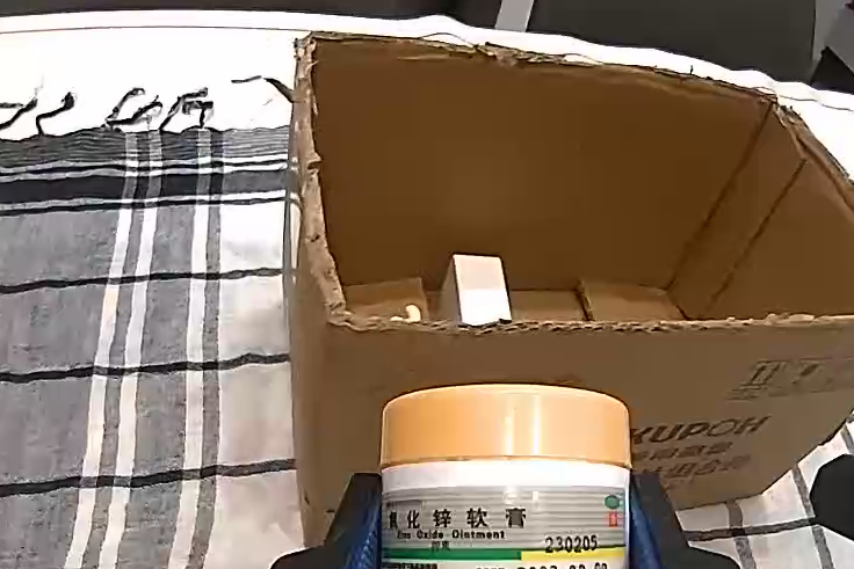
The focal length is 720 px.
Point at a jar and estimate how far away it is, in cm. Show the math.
Position in the image: (501, 481)
Edges: (381, 524), (626, 526)
Size in pixels = √((626 − 381)² + (526 − 524)²) = 245 px
Real size ≈ 3.5 cm
Distance = focal length × real size / size in pixels = 720 × 3.5 / 245 = 10.3 cm
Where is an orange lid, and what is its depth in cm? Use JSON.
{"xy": [456, 418], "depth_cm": 9.8}
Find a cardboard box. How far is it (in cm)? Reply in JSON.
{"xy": [688, 189], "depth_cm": 36.4}
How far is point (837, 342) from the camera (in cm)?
22.7
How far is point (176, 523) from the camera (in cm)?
26.6
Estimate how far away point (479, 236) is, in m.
0.356
